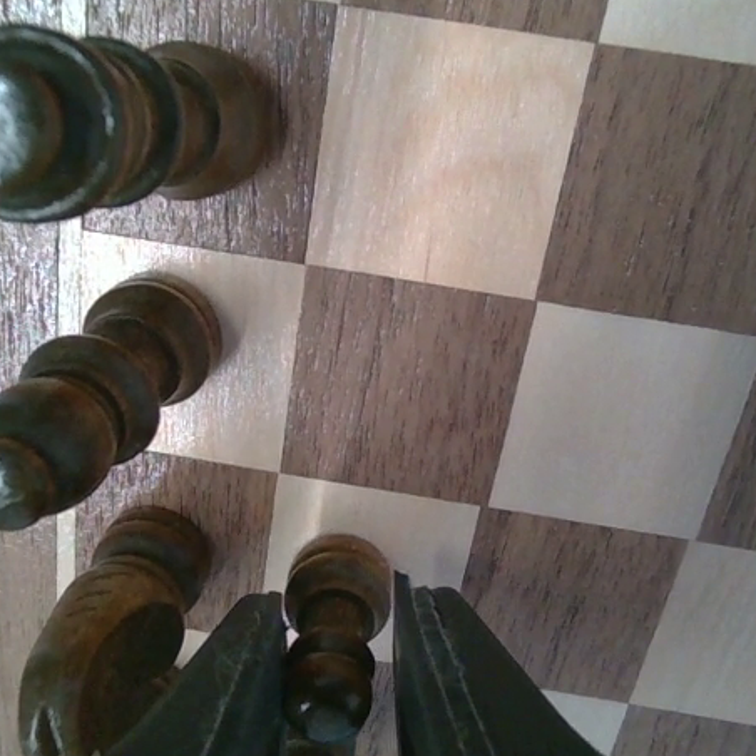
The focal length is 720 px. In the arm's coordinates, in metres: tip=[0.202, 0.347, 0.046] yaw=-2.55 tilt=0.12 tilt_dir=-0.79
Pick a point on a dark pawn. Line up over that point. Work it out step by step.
Dark pawn: at (332, 688)
Where the gripper would land: (354, 631)
Error right in the image ≈ -0.002 m
Error up in the image ≈ 0.003 m
Image right, in the arm's axes = (cos(yaw), sin(yaw)) = (cos(-2.55), sin(-2.55)) = (-0.830, -0.558)
Image up, in the arm's axes = (-sin(yaw), cos(yaw)) = (0.558, -0.830)
Move = error right × image right + error up × image up = -0.002 × (-0.830, -0.558) + 0.003 × (0.558, -0.830) = (0.003, -0.001) m
New position = tip + move = (0.202, 0.347) + (0.003, -0.001) = (0.205, 0.346) m
Distance to move = √(0.003² + (-0.001)²) = 0.003 m
Lined up before moving (within 0.02 m)? 0.003 < 0.02, so yes
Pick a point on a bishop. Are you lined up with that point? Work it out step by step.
Bishop: at (71, 412)
Where the gripper would land: (354, 631)
Error right in the image ≈ -0.024 m
Error up in the image ≈ 0.039 m
Image right, in the arm's axes = (cos(yaw), sin(yaw)) = (cos(-2.55), sin(-2.55)) = (-0.830, -0.558)
Image up, in the arm's axes = (-sin(yaw), cos(yaw)) = (0.558, -0.830)
Move = error right × image right + error up × image up = -0.024 × (-0.830, -0.558) + 0.039 × (0.558, -0.830) = (0.042, -0.019) m
New position = tip + move = (0.202, 0.347) + (0.042, -0.019) = (0.244, 0.328) m
Distance to move = √(0.042² + (-0.019)²) = 0.046 m
Lined up (within 0.02 m)? 0.046 ≥ 0.02, so no
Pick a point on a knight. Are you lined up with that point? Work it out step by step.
Knight: at (104, 638)
Where the gripper would land: (354, 631)
Error right in the image ≈ -0.028 m
Error up in the image ≈ 0.009 m
Image right, in the arm's axes = (cos(yaw), sin(yaw)) = (cos(-2.55), sin(-2.55)) = (-0.830, -0.558)
Image up, in the arm's axes = (-sin(yaw), cos(yaw)) = (0.558, -0.830)
Move = error right × image right + error up × image up = -0.028 × (-0.830, -0.558) + 0.009 × (0.558, -0.830) = (0.028, 0.008) m
New position = tip + move = (0.202, 0.347) + (0.028, 0.008) = (0.230, 0.355) m
Distance to move = √(0.028² + 0.008²) = 0.029 m
Lined up (within 0.02 m)? 0.029 ≥ 0.02, so no
